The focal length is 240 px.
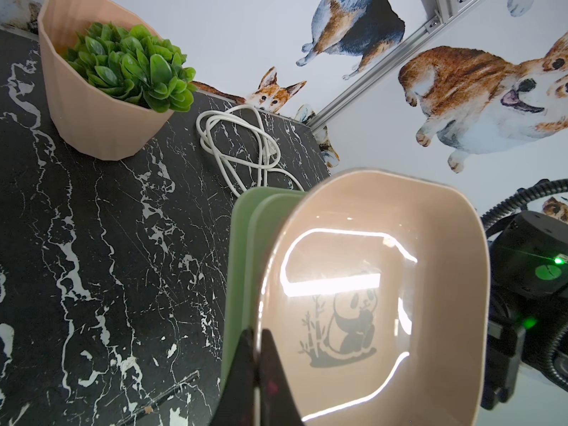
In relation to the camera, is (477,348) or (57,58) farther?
(57,58)

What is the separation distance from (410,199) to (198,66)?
48.9cm

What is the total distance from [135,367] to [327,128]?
2.655 ft

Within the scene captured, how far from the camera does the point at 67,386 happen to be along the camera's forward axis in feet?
0.649

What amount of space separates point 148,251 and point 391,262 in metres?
0.277

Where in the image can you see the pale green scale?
(240, 258)

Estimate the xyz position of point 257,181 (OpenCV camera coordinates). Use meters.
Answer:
(-0.060, -0.065, 0.507)

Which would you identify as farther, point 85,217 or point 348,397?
point 85,217

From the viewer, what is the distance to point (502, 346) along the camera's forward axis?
0.208 m

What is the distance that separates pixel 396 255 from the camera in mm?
161

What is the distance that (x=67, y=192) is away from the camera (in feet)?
0.807

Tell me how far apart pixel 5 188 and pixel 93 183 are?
0.076 m

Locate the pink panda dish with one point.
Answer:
(441,295)

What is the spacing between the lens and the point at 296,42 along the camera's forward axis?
20.86 inches

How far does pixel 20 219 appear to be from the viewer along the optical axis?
0.209 metres

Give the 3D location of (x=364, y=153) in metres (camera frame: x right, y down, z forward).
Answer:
(0.249, -0.180, 0.790)

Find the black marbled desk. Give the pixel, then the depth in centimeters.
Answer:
(71, 258), 23.0 centimeters

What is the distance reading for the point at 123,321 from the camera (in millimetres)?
245

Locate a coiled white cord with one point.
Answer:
(240, 144)

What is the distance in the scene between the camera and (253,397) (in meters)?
0.063

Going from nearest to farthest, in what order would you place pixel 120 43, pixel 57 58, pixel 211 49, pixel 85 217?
1. pixel 57 58
2. pixel 120 43
3. pixel 85 217
4. pixel 211 49
